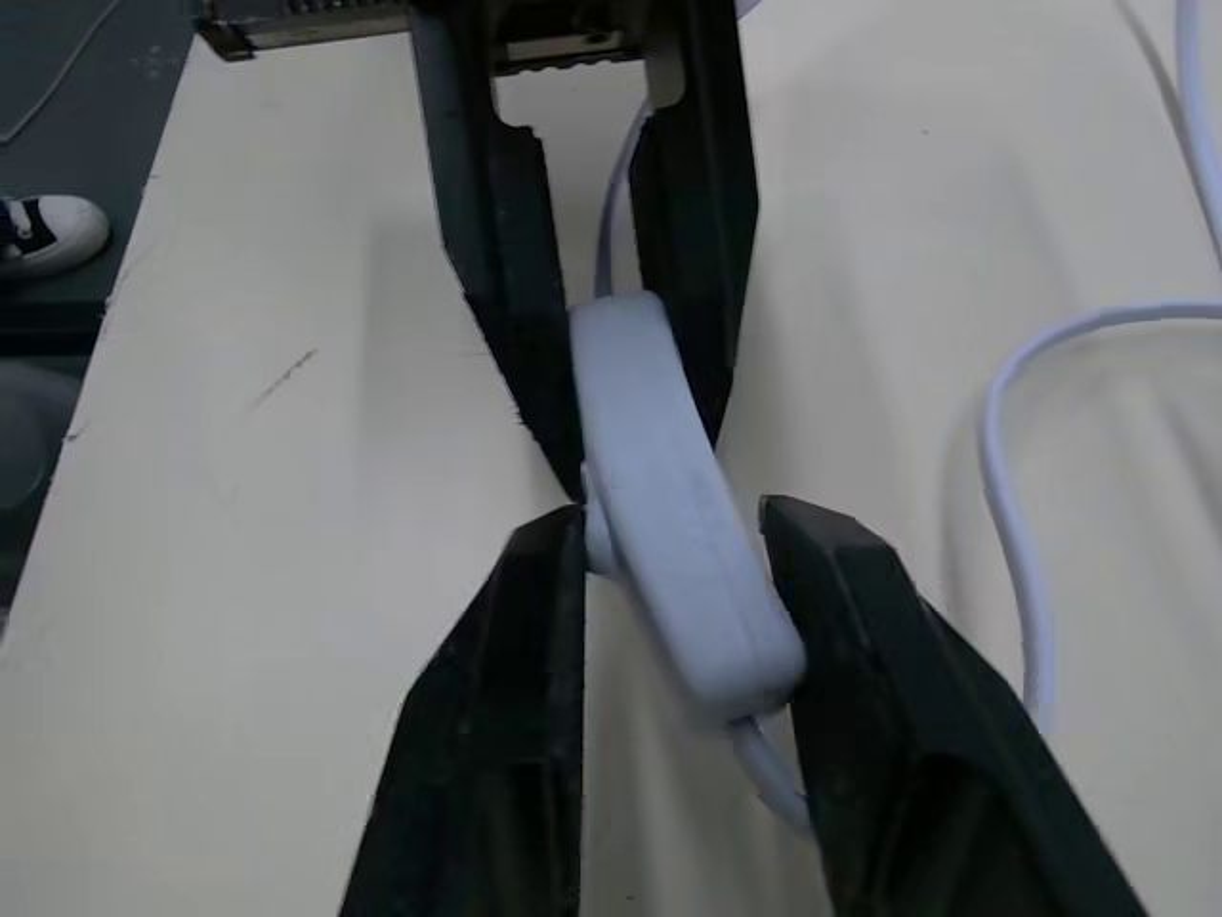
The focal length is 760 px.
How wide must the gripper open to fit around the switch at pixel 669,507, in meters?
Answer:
0.018 meters wide.
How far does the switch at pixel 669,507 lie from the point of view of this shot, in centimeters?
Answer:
Somewhere near 8.4 centimeters.
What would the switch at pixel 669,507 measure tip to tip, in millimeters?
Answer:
55 millimeters or so.
